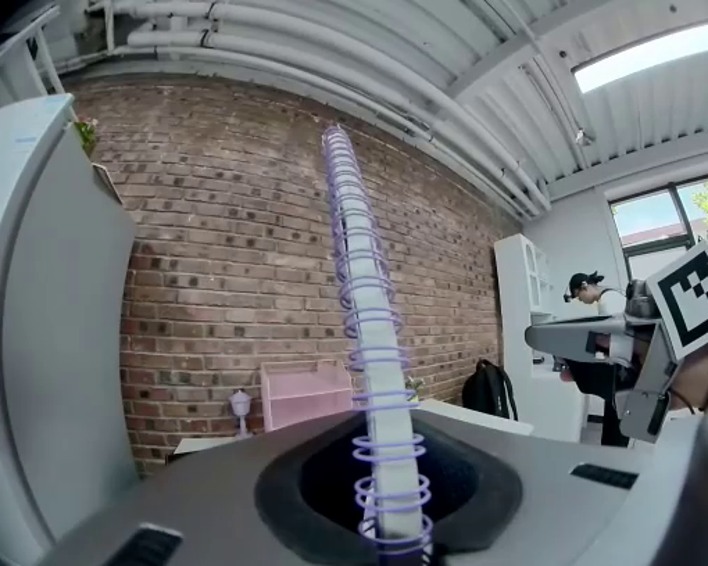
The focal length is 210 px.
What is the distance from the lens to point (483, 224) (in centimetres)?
173.8

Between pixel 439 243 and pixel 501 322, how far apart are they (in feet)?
3.28

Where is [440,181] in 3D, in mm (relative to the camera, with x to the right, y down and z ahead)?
(673, -844, 1536)

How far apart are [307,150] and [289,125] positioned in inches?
7.74

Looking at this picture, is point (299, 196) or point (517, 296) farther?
point (517, 296)

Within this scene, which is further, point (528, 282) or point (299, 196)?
point (528, 282)

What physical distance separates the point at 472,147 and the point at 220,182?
1.70m

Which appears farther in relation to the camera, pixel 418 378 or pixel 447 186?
pixel 447 186

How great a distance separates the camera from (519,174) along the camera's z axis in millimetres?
1507

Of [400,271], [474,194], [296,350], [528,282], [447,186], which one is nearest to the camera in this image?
[296,350]

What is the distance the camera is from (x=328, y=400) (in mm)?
550

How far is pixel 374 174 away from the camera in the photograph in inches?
47.88

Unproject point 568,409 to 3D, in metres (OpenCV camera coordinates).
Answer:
(1.454, 0.851, 0.830)

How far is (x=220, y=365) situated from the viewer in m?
0.69

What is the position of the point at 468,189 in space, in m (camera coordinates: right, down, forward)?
(1.048, -0.918, 1.739)

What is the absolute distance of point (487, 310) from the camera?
59.16 inches

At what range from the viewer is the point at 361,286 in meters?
0.10

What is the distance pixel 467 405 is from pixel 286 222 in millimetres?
1362

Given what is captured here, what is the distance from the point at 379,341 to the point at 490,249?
6.808 feet

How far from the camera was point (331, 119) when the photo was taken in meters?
1.17

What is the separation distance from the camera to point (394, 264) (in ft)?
3.75

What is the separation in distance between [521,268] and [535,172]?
1.59m

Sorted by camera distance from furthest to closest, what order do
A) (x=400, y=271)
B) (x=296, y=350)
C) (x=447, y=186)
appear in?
(x=447, y=186) > (x=400, y=271) > (x=296, y=350)
